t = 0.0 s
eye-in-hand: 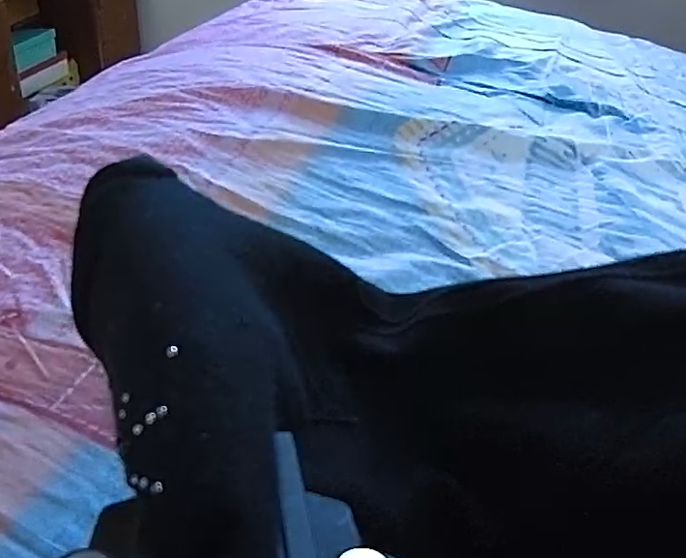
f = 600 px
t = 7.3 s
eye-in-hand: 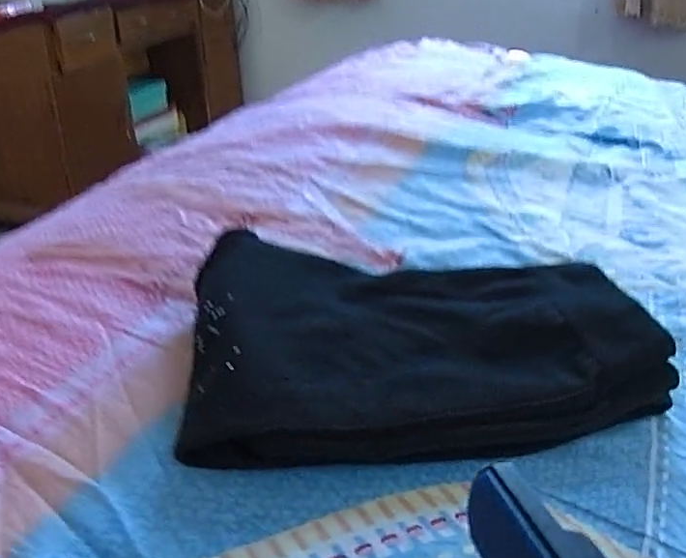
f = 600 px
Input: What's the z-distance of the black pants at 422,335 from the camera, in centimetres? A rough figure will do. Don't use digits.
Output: Thirty-four centimetres
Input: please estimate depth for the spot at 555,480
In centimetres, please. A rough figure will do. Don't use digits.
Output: Twenty-eight centimetres
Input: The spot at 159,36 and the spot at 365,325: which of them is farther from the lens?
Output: The spot at 159,36
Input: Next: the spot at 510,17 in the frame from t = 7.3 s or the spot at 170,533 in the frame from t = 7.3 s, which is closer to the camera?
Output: The spot at 170,533 in the frame from t = 7.3 s
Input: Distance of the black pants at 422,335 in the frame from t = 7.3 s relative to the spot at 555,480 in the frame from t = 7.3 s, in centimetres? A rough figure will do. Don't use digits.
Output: Eleven centimetres
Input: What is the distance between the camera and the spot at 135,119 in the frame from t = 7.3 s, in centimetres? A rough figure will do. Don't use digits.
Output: Two hundred centimetres
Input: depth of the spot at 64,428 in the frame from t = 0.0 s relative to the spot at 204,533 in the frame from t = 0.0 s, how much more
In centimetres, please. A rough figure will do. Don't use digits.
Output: Fourteen centimetres
